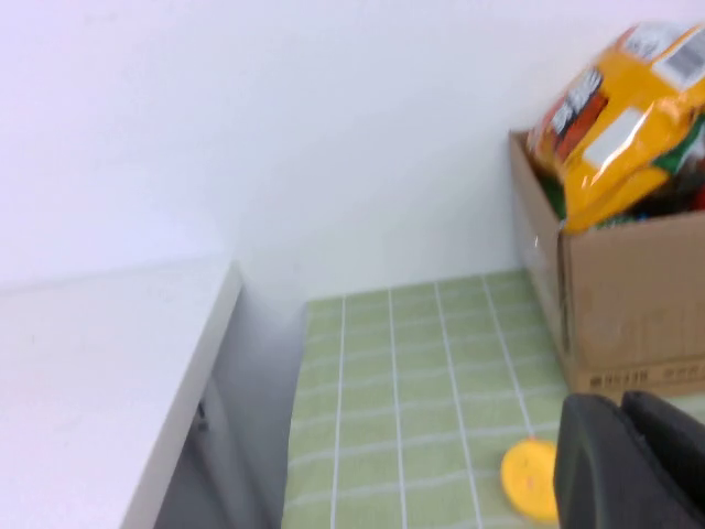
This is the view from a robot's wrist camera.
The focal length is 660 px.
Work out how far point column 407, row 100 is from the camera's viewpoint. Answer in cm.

64.1 cm

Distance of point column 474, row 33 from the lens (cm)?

60.8 cm

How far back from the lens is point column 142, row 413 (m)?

0.522 m

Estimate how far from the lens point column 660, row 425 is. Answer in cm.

9.7 cm

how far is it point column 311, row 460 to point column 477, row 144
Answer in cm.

34.2 cm

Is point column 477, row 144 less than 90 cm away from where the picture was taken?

yep

